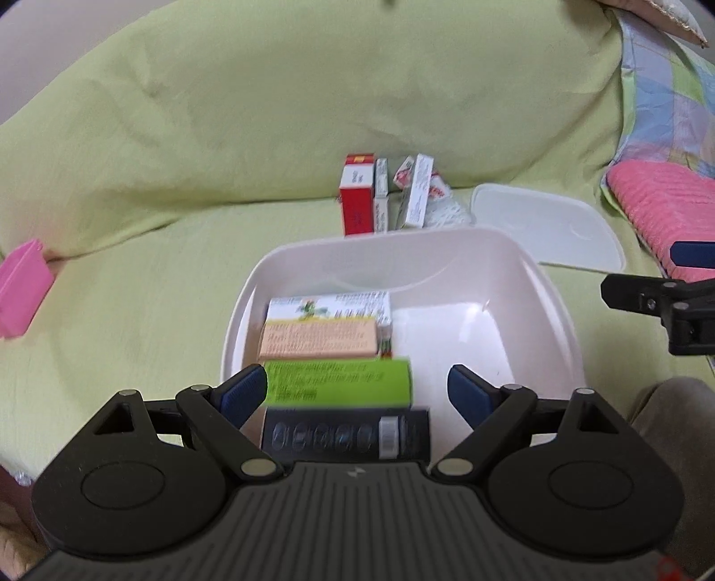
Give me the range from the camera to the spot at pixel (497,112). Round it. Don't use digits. twenty inches
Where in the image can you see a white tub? (527,286)
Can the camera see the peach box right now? yes
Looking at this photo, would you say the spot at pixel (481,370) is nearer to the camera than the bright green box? no
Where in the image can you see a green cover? (268,112)
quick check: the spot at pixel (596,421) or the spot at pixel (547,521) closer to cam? the spot at pixel (547,521)
